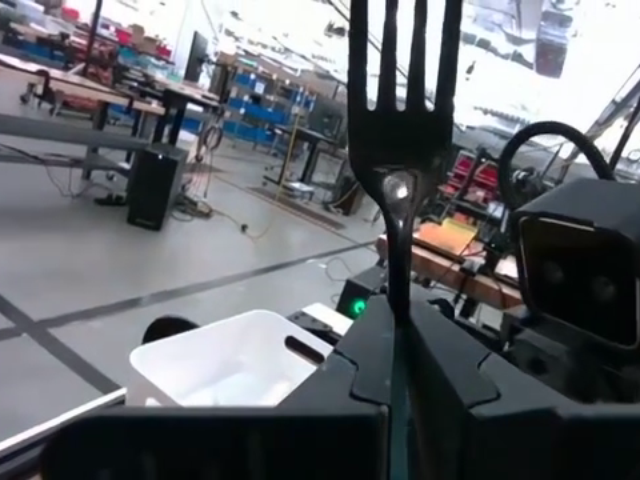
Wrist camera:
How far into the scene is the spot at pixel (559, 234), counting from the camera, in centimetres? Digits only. 13.9
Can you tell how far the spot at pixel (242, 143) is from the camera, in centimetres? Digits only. 585.9
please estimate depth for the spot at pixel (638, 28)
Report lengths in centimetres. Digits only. 359.6
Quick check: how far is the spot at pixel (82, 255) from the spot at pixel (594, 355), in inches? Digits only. 113.5
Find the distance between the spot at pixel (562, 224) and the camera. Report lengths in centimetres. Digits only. 13.7
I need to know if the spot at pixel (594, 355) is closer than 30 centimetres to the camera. Yes.
